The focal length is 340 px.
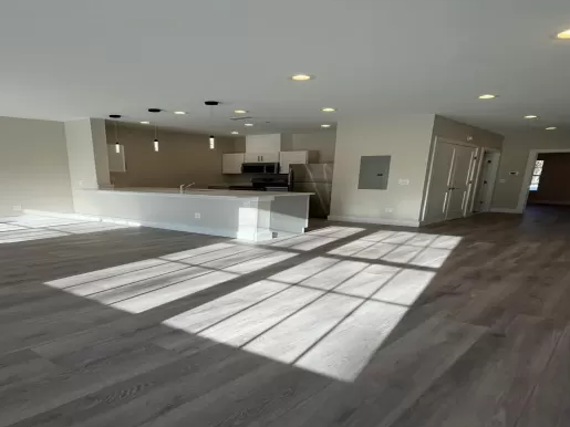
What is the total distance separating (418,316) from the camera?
292 centimetres

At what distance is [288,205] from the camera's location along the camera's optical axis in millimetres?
6254

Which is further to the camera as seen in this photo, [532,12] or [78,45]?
[78,45]

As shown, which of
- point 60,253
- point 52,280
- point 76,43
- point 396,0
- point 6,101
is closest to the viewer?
point 396,0

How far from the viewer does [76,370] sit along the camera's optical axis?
2.02m

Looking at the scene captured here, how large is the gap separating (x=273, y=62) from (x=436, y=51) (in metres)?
1.53

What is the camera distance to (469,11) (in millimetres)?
2299

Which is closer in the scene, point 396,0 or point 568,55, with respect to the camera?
point 396,0

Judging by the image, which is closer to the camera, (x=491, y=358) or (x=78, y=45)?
(x=491, y=358)

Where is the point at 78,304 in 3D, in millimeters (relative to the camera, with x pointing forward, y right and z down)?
(2950, -1828, 799)

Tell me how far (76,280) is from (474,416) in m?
3.69

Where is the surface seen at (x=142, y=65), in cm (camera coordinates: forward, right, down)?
(359, -155, -160)

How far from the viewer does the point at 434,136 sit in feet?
22.9

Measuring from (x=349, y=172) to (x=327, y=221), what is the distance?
1291mm

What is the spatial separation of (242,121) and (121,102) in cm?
281

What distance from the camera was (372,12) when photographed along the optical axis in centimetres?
230

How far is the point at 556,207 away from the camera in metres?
13.4

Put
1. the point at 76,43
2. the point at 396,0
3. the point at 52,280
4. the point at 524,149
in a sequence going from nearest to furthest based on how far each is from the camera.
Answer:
the point at 396,0 < the point at 76,43 < the point at 52,280 < the point at 524,149

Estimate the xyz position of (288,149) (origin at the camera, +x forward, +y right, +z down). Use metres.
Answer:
(10.50, 0.08, -1.99)

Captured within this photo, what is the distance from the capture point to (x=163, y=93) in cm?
495

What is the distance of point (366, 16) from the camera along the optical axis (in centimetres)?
236

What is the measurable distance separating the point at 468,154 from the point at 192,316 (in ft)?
27.3

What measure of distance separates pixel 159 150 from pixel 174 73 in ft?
20.7
